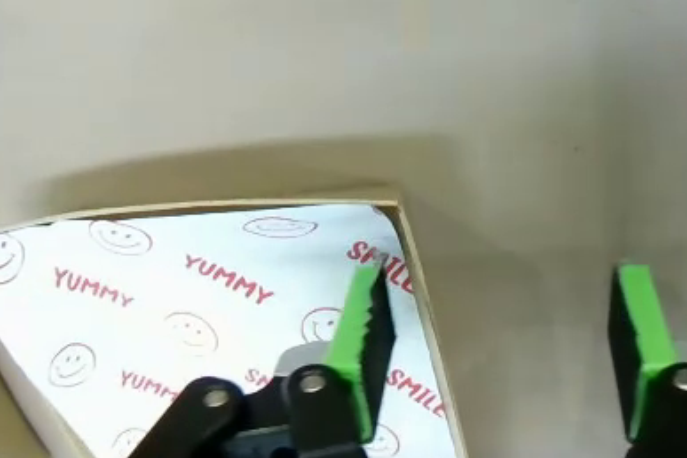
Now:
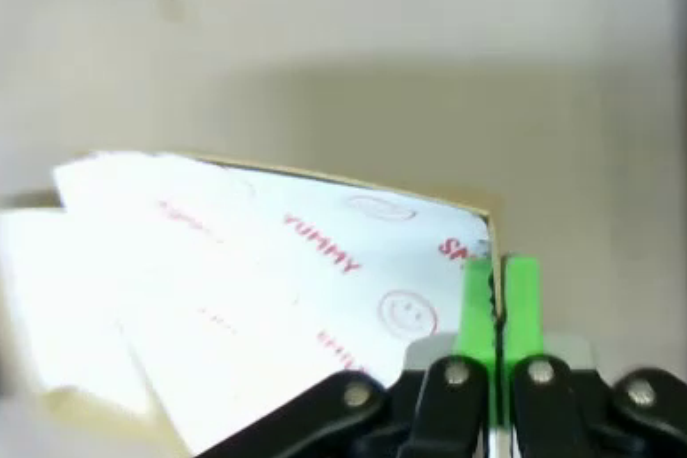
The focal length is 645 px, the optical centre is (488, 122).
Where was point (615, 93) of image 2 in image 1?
[617, 12]
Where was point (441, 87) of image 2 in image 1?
[310, 11]
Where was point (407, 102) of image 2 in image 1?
[256, 39]
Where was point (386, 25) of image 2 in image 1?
out of view
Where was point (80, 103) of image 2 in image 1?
out of view
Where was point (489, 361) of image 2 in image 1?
on the gripper
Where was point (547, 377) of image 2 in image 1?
on the gripper
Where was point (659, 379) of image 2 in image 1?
on the gripper
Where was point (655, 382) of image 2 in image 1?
on the gripper
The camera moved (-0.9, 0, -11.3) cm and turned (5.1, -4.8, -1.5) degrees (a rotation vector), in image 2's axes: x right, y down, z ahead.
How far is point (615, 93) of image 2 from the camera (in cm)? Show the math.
Same point in image 1: (617, 12)
Lens distortion: small
Corrected for the turn = (617, 12) rotated by (-5.1, 4.8, 1.5) degrees = (675, 73)
Disparity in x = 675 - 615 = 60 px
Pixels from centre = 675 - 488 = 187 px
Depth = (focal length * move right - pixels from centre * move ahead) / disparity = (645 * (-0.9) - 187 * (-11.3)) / 60 = (-580.5 - (-2113.1)) / 60 = 1532.6 / 60 = 25.5 cm
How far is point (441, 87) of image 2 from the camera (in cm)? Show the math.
Same point in image 1: (310, 11)
Lens distortion: small
Corrected for the turn = (310, 11) rotated by (-5.1, 4.8, 1.5) degrees = (371, 67)
Disparity in x = 371 - 441 = -70 px
Pixels from centre = 371 - 488 = -117 px
Depth = (focal length * move right - pixels from centre * move ahead) / disparity = (645 * (-0.9) - (-117) * (-11.3)) / (-70) = (-580.5 - 1322.1) / (-70) = -1902.6 / (-70) = 27.2 cm
